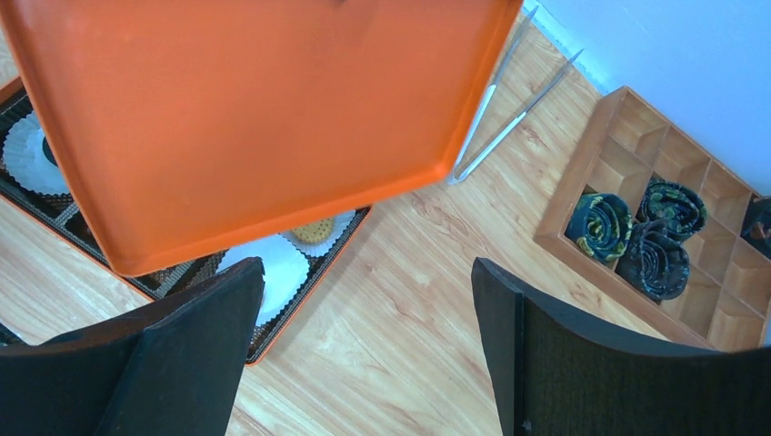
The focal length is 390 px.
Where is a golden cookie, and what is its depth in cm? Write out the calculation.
Position in the image: (314, 235)
Edge pixels: (298, 238), (331, 228)
Apparent size = sqrt((331 - 298)^2 + (238 - 228)^2) = 34 px
Physical size ≈ 3.8 cm
Distance from the camera = focal length * physical size / apparent size = 390 * 3.8 / 34 = 43.6 cm
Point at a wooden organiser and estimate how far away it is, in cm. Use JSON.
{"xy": [737, 272], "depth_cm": 55.3}
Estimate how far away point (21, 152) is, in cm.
35.8
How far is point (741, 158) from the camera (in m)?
0.558
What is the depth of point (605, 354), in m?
0.062
